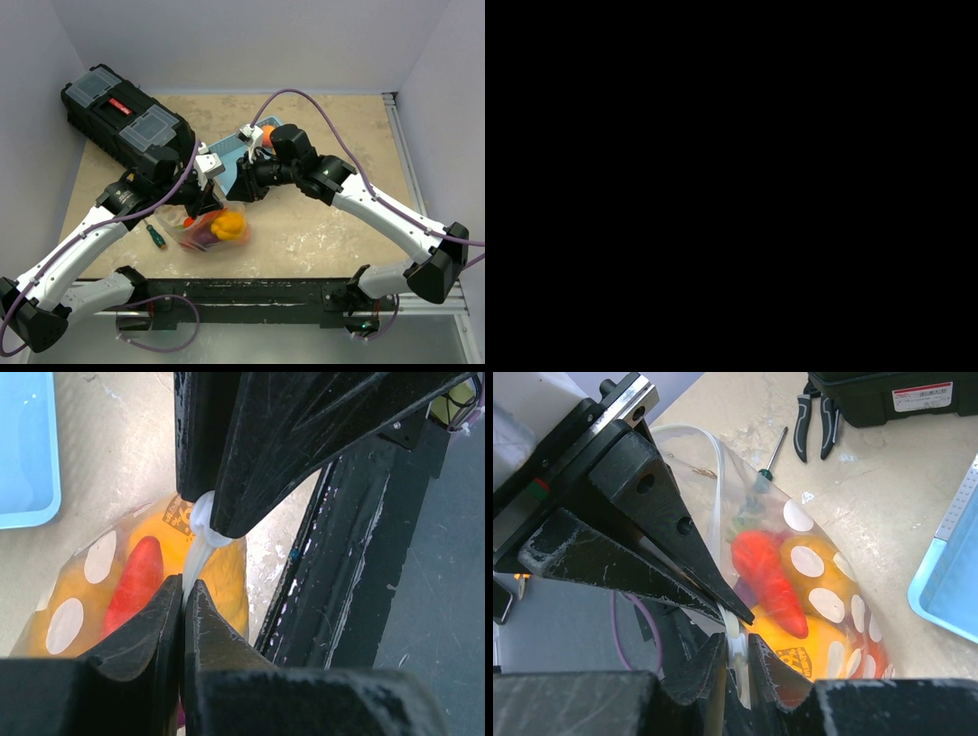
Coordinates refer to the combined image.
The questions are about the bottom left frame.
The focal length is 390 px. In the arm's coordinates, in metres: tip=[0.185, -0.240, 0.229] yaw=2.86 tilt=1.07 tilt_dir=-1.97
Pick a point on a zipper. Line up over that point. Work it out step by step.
Zipper: pixel (197, 554)
Spot straight below the gripper: (148, 598)
Offset right in the picture ≈ -0.001 m
Offset up in the picture ≈ 0.008 m
Picture right, in the arm's axes = (cos(yaw), sin(yaw)) = (cos(2.86), sin(2.86)) = (-0.961, 0.278)
Picture up, in the arm's axes = (-sin(yaw), cos(yaw)) = (-0.278, -0.961)
Move = offset right × picture right + offset up × picture up = -0.001 × (-0.961, 0.278) + 0.008 × (-0.278, -0.961) = (-0.001, -0.008) m
Goal = tip + move = (0.185, -0.240) + (-0.001, -0.008) = (0.184, -0.248) m
Distance to move = √((-0.001)² + (-0.008)²) = 0.008 m
Lined up before the move (within 0.02 m)? 0.008 < 0.02, so yes
